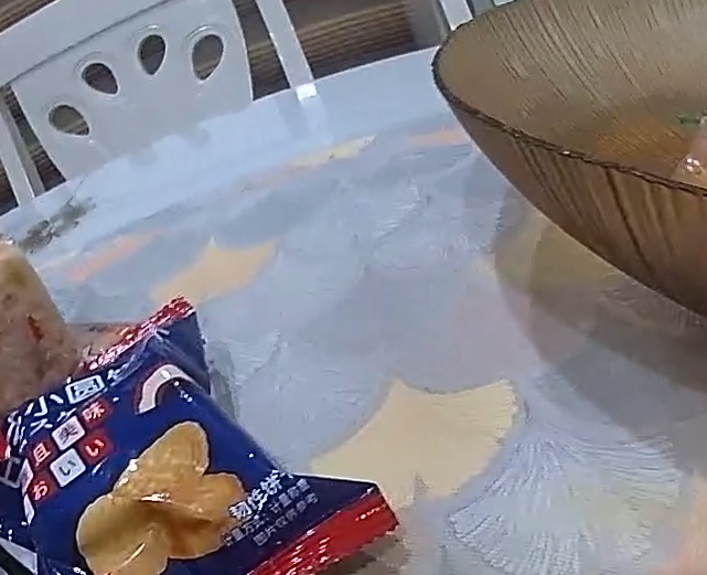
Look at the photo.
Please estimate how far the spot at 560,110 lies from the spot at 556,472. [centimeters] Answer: 15.9 centimeters
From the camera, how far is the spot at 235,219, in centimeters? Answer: 33.0 centimeters
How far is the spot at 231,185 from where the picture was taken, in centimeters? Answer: 39.5 centimeters
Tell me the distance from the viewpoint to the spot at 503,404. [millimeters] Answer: 176 millimeters
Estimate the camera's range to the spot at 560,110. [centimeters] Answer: 25.6 centimeters
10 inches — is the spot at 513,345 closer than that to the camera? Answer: yes
